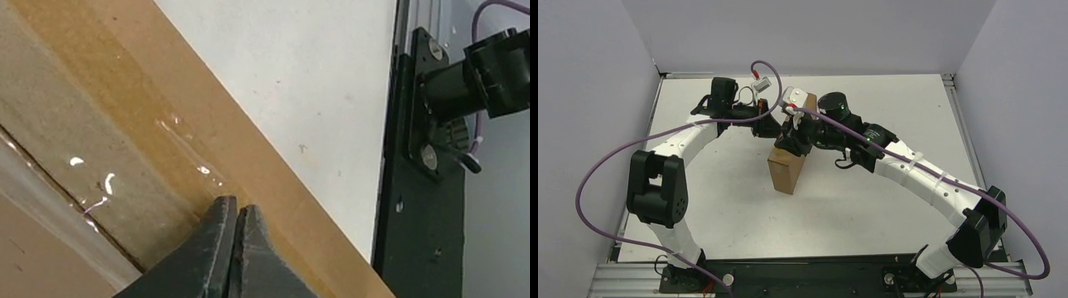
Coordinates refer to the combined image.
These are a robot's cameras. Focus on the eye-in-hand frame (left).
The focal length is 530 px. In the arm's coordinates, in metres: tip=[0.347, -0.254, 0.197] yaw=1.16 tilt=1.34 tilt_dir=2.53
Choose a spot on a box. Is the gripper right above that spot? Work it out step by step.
Box: pixel (27, 53)
Going straight down, the gripper lands at: (23, 282)
Offset right in the picture ≈ -0.060 m
Offset up in the picture ≈ 0.031 m
Picture right, in the arm's axes = (cos(yaw), sin(yaw)) = (cos(1.16), sin(1.16)) = (0.399, 0.917)
Picture up, in the arm's axes = (-sin(yaw), cos(yaw)) = (-0.917, 0.399)
Move = offset right × picture right + offset up × picture up = -0.060 × (0.399, 0.917) + 0.031 × (-0.917, 0.399) = (-0.052, -0.043) m
Goal = tip + move = (0.347, -0.254) + (-0.052, -0.043) = (0.295, -0.297) m
Distance to move = √((-0.052)² + (-0.043)²) = 0.067 m
Lined up (within 0.02 m)? 0.067 ≥ 0.02, so no
